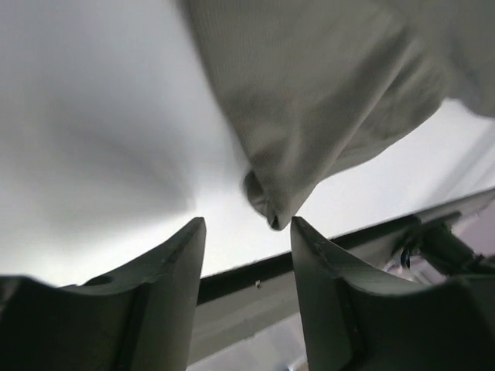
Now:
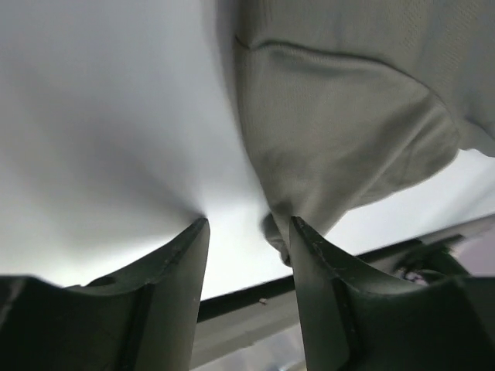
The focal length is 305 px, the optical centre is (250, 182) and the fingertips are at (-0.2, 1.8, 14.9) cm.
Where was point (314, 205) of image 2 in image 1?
[296, 158]
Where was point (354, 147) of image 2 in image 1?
[333, 89]
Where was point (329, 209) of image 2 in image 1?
[311, 161]
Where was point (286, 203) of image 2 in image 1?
[266, 153]
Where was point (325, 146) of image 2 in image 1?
[301, 87]
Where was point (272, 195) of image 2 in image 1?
[249, 143]
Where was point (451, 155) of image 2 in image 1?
[436, 103]
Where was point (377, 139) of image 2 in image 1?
[356, 80]
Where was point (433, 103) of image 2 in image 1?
[414, 37]
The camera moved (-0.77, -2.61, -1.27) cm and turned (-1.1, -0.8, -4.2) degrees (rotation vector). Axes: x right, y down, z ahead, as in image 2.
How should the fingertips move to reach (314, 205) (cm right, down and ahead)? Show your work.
Match in image 1: (296, 158)
Lens distortion: small
Corrected for the turn = (296, 158) rotated by (1.1, 0.8, 4.2) degrees = (302, 156)
Shift in y = 156 - 205 = -49 px
Pixels from centre = 156 - 182 = -26 px
Depth = (focal length × move down - pixels from centre × move ahead) / shift = (305 × (-2.61) - (-26) × (-1.27)) / (-49) = (-796.05 - 33.02) / (-49) = -829.07 / (-49) = 16.9 cm
Right of the camera = (x - centre x) × depth / focal length = (314 - 250) × 16.9 / 305 = 3.5 cm
Down from the camera = (y - centre y) × depth / focal length = (205 - 182) × 16.9 / 305 = 1.3 cm
From the fingertips = (right, down, depth) - fingertips = (3.5, 1.3, 16.9) - (-0.2, 1.8, 14.9) = (3.7, -0.5, 2.0) cm
Between the fingers? no
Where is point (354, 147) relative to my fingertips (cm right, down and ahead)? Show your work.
Match in image 1: (333, 89)
Lens distortion: small
Corrected for the turn = (333, 89) rotated by (1.1, 0.8, 4.2) degrees = (345, 89)
Shift in y = 89 - 147 = -58 px
Pixels from centre = 89 - 182 = -93 px
Depth = (focal length × move down - pixels from centre × move ahead) / shift = (305 × (-2.61) - (-93) × (-1.27)) / (-58) = (-796.05 - 118.11) / (-58) = -914.16 / (-58) = 15.8 cm
Right of the camera = (x - centre x) × depth / focal length = (354 - 250) × 15.8 / 305 = 5.4 cm
Down from the camera = (y - centre y) × depth / focal length = (147 - 182) × 15.8 / 305 = -1.8 cm
From the fingertips = (right, down, depth) - fingertips = (5.4, -1.8, 15.8) - (-0.2, 1.8, 14.9) = (5.6, -3.6, 0.9) cm
Between the fingers? no
